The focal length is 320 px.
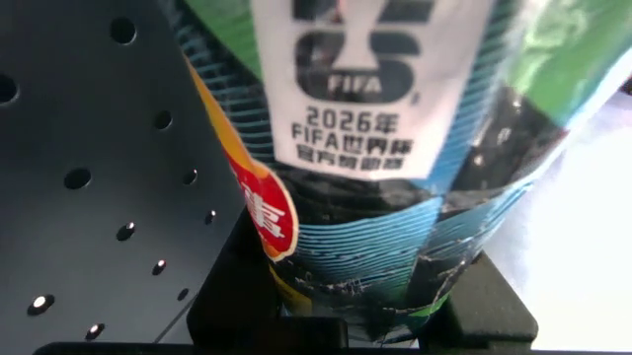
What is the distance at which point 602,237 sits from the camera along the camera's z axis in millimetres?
249

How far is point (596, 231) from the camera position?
25.1 centimetres

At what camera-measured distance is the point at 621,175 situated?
289 mm

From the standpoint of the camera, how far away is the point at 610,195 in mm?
274

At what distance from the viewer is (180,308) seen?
132 mm

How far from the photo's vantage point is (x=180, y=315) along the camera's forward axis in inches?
5.25

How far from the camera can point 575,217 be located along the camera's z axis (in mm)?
259
